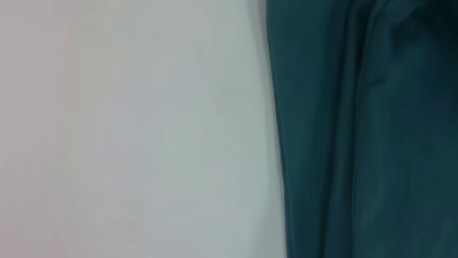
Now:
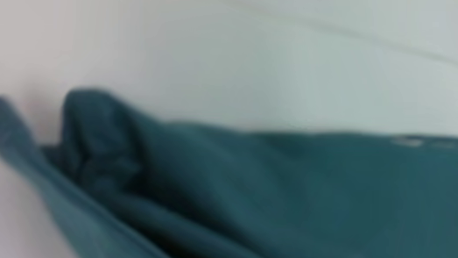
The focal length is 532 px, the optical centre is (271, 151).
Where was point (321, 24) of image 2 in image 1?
out of view
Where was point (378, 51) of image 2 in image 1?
out of view
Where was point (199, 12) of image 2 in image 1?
out of view
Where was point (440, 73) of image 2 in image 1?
out of view
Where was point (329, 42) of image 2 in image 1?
out of view
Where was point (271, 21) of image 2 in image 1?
out of view
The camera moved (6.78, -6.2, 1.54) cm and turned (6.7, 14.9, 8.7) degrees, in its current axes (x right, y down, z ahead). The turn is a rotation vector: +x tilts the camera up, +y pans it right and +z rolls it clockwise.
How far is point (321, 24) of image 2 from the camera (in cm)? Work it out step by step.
Match in image 1: out of view, so can't triangulate
Depth ~ 41.2 cm
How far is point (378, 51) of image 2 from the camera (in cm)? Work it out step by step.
Match in image 1: out of view, so can't triangulate
Depth ~ 44.3 cm
